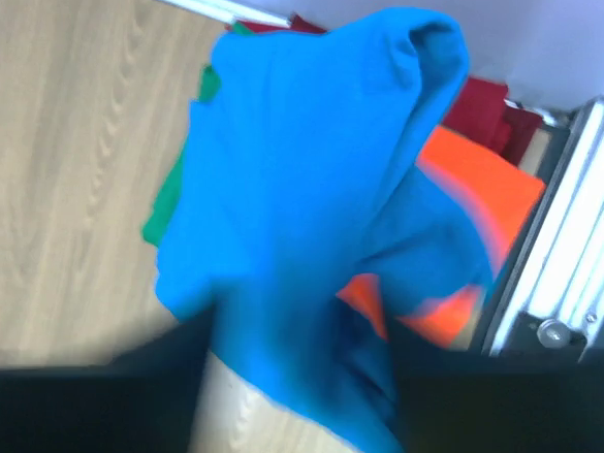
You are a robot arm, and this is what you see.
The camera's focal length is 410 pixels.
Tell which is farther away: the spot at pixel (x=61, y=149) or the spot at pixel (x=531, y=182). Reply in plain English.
Checking the spot at pixel (x=61, y=149) against the spot at pixel (x=531, y=182), the farther from the camera turns out to be the spot at pixel (x=61, y=149).
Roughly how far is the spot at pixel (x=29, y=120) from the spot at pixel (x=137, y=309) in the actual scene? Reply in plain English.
Going straight from the spot at pixel (x=29, y=120) to the spot at pixel (x=137, y=309) covers 8.7 inches.
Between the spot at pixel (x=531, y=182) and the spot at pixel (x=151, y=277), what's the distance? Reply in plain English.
The segment joining the spot at pixel (x=531, y=182) and the spot at pixel (x=151, y=277) has a length of 14.3 inches.
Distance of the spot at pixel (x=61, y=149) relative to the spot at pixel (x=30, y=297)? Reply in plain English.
Between the spot at pixel (x=30, y=297) and the spot at pixel (x=61, y=149), the distance is 6.3 inches.
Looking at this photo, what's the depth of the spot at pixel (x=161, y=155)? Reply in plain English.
Seen from the camera, the spot at pixel (x=161, y=155) lies at a depth of 16.0 inches.
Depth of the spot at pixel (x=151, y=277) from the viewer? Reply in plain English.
The spot at pixel (x=151, y=277) has a depth from the camera of 16.5 inches.
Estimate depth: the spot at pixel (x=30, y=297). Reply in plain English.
The image puts the spot at pixel (x=30, y=297) at a depth of 17.0 inches.
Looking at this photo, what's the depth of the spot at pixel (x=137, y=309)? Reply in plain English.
By my estimate, the spot at pixel (x=137, y=309) is 16.6 inches from the camera.
